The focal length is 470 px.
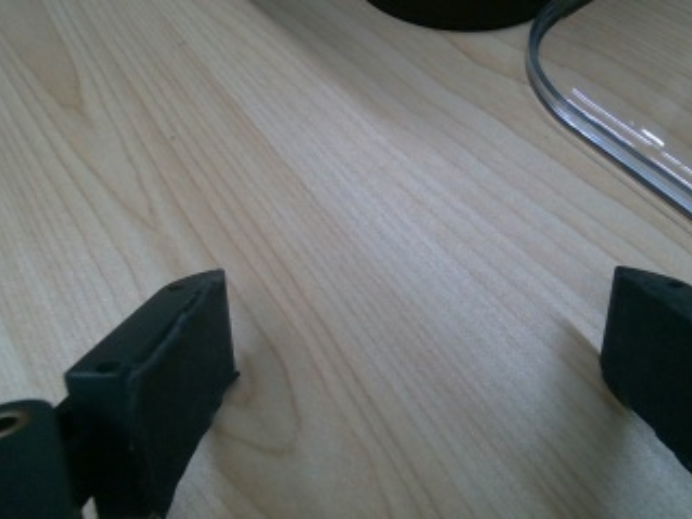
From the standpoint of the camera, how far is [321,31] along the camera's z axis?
15.4 centimetres

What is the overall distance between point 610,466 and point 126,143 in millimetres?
141

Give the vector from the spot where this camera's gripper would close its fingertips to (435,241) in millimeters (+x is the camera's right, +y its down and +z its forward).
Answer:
(6, -13, 2)

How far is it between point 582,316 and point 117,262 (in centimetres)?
10.9

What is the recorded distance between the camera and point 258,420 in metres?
0.095

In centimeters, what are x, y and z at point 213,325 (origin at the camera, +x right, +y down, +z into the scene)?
(-2.3, 1.1, 8.2)

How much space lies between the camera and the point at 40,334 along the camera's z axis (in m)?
0.107

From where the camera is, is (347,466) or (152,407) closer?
(152,407)

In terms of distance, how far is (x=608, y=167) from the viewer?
0.122 m

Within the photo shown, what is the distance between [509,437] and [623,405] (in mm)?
25

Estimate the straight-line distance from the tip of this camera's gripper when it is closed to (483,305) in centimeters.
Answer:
1.7

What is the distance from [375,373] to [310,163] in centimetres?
5.9

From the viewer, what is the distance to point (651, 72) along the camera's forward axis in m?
0.138

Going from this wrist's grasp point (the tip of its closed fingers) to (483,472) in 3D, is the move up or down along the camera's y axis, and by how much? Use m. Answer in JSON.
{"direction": "down", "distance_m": 0.032}

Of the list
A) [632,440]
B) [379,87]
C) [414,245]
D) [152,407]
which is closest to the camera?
[152,407]

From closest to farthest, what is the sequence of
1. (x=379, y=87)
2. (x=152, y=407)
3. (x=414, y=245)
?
1. (x=152, y=407)
2. (x=414, y=245)
3. (x=379, y=87)

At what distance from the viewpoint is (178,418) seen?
70mm

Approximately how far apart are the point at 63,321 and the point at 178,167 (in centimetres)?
4.7

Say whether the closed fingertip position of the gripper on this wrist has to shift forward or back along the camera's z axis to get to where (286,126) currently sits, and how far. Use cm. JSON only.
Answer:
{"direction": "forward", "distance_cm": 2.2}

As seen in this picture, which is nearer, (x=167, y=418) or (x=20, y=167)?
(x=167, y=418)

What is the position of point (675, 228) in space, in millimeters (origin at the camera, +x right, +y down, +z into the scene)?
(82, -8, 111)

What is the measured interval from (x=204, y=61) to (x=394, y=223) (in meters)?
0.084

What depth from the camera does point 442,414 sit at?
9.4 centimetres

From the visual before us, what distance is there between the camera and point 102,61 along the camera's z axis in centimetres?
15.1

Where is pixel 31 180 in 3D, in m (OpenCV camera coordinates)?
(-0.083, -0.021, 0.129)

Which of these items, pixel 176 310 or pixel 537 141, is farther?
pixel 537 141

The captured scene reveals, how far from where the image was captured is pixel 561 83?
0.137 metres
